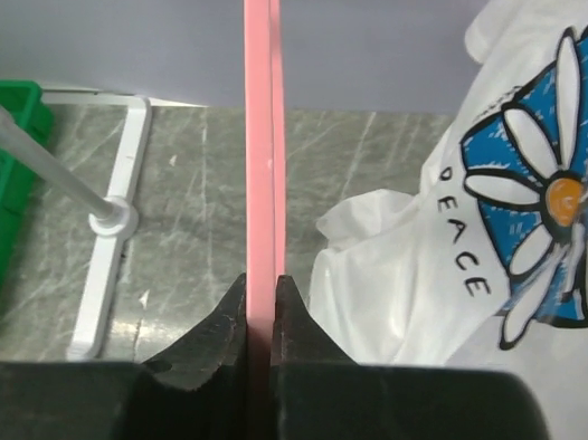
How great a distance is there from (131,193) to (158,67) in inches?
6.89

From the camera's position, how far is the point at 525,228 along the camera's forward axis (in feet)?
1.252

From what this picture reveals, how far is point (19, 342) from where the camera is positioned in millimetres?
545

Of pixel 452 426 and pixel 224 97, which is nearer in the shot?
pixel 452 426

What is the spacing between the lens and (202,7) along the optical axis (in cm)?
48.8

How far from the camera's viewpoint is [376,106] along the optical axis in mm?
610

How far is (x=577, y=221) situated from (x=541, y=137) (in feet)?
0.341

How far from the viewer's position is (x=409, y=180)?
576 millimetres

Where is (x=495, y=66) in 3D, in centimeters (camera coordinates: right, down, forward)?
(18.0, -13.7, 39.7)

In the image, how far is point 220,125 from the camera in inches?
24.80

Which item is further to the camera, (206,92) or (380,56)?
(206,92)

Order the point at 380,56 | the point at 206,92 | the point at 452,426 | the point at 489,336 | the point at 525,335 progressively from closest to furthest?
the point at 452,426 → the point at 525,335 → the point at 489,336 → the point at 380,56 → the point at 206,92

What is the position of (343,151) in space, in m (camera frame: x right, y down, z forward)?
(0.067, -0.093, 0.599)

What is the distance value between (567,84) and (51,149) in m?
0.643

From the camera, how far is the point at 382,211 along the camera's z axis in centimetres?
54.5

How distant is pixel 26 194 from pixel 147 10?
1.025ft

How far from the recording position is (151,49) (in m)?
0.559

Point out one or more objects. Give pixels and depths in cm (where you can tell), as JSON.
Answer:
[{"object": "thin pink plastic hanger", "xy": [263, 131]}, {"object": "white flower-print shirt", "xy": [541, 210], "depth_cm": 36.0}]
